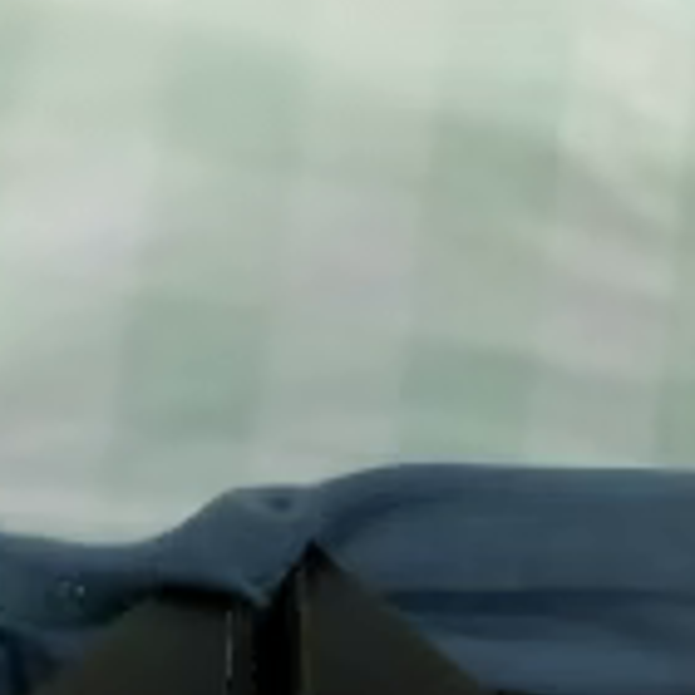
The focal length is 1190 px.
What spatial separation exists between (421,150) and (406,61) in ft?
0.083

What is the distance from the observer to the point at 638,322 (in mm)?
343

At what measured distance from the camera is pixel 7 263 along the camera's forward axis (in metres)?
0.310

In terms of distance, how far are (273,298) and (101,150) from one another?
0.061m

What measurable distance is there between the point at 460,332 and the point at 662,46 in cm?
10.6

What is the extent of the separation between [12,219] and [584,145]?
0.162 meters

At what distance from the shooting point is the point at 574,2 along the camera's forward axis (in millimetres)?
350

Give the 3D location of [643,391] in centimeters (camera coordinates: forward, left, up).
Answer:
(34.1, -8.4, -1.3)

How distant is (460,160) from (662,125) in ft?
0.204

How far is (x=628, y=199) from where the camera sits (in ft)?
1.138

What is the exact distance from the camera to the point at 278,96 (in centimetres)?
32.9

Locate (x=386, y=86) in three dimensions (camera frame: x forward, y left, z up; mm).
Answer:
(335, -11, 73)

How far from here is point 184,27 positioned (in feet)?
1.066

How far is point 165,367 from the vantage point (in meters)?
0.315

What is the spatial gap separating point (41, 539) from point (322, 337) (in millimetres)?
92

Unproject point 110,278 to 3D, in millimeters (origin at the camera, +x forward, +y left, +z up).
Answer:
(315, 63, 18)

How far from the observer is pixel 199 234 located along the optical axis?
0.321 m

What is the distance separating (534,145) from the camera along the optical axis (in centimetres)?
34.3
